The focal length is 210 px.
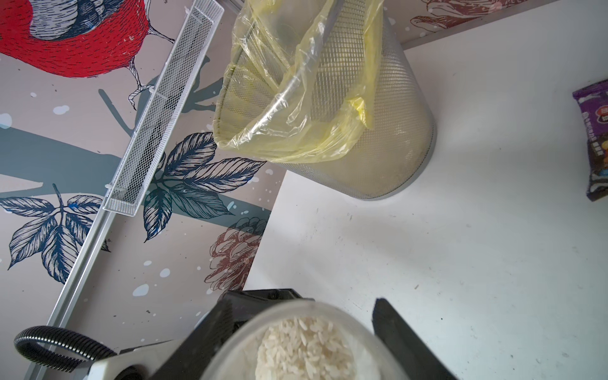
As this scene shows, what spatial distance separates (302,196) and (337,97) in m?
0.378

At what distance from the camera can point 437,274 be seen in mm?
298

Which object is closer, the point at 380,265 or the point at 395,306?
the point at 395,306

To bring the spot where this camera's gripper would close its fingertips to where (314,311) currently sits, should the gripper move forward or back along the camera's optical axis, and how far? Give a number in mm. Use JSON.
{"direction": "back", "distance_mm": 19}

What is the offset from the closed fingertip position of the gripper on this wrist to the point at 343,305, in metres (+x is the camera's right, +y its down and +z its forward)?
(0.075, 0.150, 0.292)

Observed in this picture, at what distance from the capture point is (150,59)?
1.591ft

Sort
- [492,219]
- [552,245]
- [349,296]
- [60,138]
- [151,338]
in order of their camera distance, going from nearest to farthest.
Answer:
[552,245]
[492,219]
[349,296]
[60,138]
[151,338]

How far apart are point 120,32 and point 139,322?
0.650 m

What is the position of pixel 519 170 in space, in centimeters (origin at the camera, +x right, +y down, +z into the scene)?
(27.5, -2.0, 26.9)

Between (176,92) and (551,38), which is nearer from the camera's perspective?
(551,38)

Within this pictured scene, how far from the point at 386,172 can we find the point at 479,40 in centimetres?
26.6

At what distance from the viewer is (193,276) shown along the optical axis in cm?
62.3

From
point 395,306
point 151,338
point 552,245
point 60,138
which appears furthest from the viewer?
point 151,338

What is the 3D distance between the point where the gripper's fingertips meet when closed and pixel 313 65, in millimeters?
158

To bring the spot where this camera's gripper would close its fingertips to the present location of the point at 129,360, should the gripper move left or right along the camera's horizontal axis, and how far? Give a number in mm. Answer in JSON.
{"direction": "left", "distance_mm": 102}

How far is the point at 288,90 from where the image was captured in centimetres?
17.3

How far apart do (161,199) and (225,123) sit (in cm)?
34.2

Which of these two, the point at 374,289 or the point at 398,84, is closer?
the point at 398,84

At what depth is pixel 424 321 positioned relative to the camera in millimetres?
292

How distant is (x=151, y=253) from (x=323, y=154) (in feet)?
1.815

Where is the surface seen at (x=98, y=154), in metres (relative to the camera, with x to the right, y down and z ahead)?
(-0.440, -0.067, 0.460)

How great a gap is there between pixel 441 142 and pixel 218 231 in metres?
0.596

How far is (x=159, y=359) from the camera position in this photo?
0.136 m

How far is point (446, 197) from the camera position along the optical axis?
1.048ft

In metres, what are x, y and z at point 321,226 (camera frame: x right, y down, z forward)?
(0.043, 0.083, 0.484)

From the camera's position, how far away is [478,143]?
1.021ft

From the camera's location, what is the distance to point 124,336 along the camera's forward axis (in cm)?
54.7
